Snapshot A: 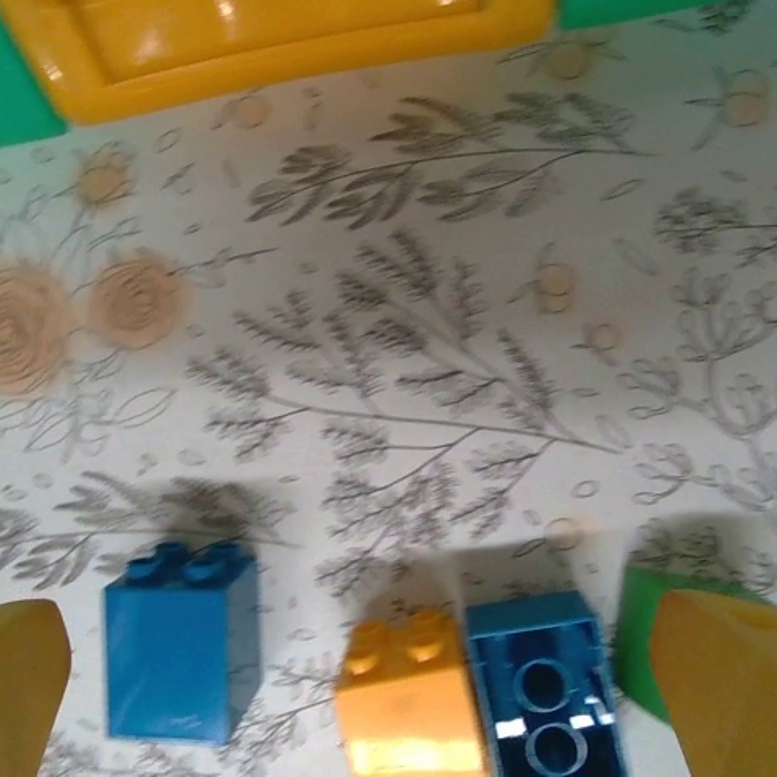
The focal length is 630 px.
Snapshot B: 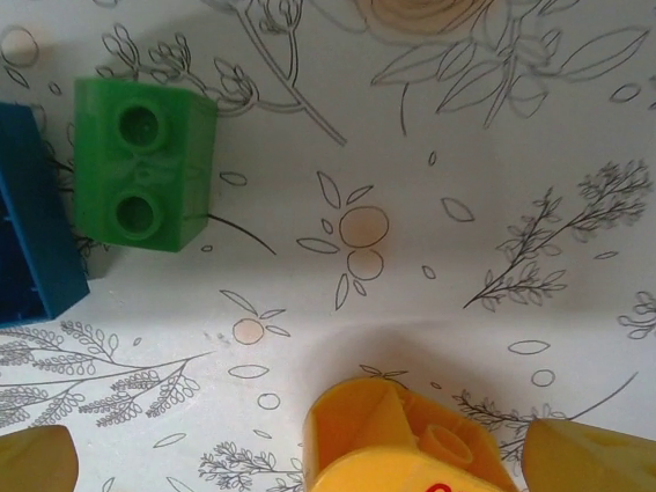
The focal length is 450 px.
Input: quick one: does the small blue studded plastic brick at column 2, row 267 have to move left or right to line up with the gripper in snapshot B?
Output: Right.
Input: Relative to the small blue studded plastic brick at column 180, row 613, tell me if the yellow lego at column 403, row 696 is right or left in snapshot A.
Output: Right.
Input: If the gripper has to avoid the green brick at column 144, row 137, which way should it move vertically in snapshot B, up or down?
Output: Down.
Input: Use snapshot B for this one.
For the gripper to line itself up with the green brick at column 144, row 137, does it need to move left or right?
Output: Left.
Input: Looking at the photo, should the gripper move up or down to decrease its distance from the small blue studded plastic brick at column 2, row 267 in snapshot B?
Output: Up.
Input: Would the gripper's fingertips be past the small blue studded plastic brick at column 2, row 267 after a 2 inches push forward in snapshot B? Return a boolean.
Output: True
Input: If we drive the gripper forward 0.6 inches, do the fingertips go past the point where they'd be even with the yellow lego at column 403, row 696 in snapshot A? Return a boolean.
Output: False
